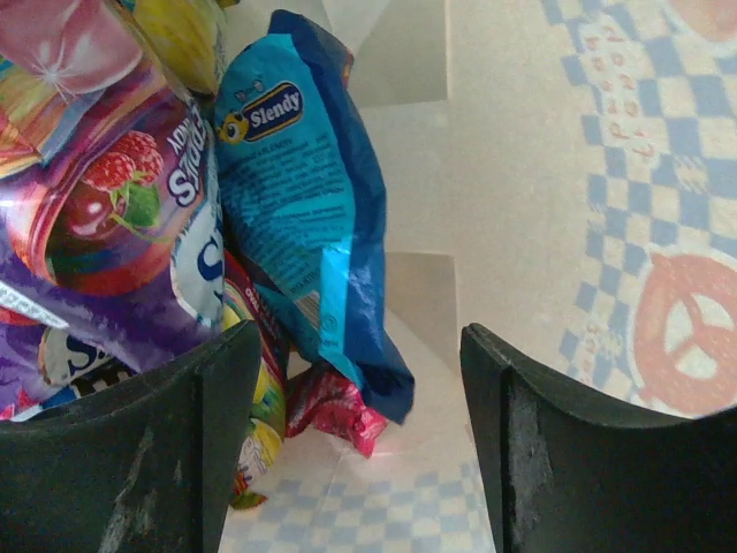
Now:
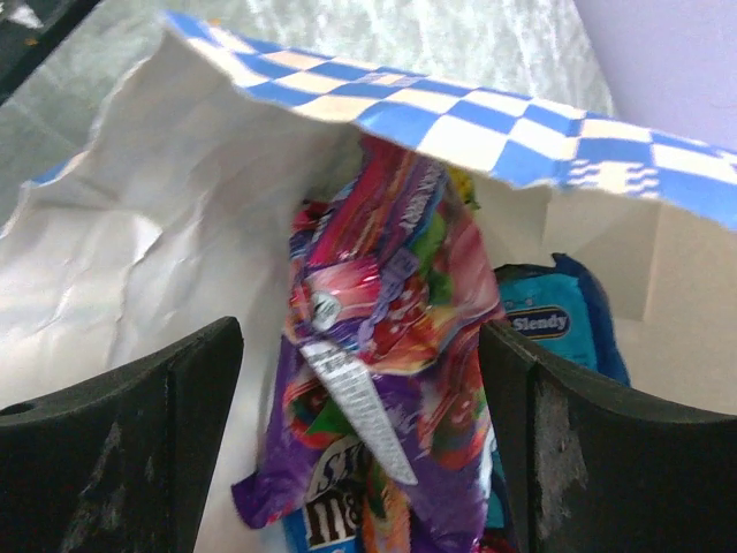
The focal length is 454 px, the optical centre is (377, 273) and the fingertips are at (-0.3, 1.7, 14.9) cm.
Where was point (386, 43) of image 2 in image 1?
out of view
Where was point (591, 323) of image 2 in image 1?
[318, 89]
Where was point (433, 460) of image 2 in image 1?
[71, 289]
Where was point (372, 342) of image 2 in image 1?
out of view
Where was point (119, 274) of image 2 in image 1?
out of view
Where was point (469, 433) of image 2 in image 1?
[124, 247]
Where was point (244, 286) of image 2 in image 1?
out of view
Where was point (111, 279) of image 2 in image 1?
out of view
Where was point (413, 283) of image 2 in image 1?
out of view
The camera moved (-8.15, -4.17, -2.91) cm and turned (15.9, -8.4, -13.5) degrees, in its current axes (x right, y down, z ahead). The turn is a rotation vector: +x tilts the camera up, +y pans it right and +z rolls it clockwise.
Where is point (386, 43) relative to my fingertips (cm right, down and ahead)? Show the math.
Same point in image 1: out of view, so can't triangulate
Depth ~ 27.9 cm
Right of the camera = (x - centre x) * depth / focal length = (386 - 377) * 27.9 / 454 = 0.6 cm
Down from the camera = (y - centre y) * depth / focal length = (43 - 273) * 27.9 / 454 = -14.1 cm
Offset = (right, down, depth) - fingertips = (0.6, -14.1, 27.9) - (-0.3, 1.7, 14.9) = (0.9, -15.8, 13.0) cm
Would closing now pinch that exact spot? no
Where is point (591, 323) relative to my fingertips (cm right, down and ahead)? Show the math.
Same point in image 1: (318, 89)
Lens distortion: small
With the camera's turn undone = (318, 89) rotated by (-15.9, 8.4, 13.5) degrees = (414, 223)
Shift in x = 414 - 591 = -177 px
Pixels from centre = 414 - 377 = 37 px
Depth = (focal length * move right - pixels from centre * move ahead) / shift = (454 * (-8.15) - 37 * (-2.91)) / (-177) = (-3700.1 - (-107.67)) / (-177) = -3592.43 / (-177) = 20.3 cm
Right of the camera = (x - centre x) * depth / focal length = (591 - 377) * 20.3 / 454 = 9.6 cm
Down from the camera = (y - centre y) * depth / focal length = (323 - 273) * 20.3 / 454 = 2.2 cm
Offset = (right, down, depth) - fingertips = (9.6, 2.2, 20.3) - (-0.3, 1.7, 14.9) = (9.9, 0.5, 5.4) cm
Would closing now pinch that exact spot? no
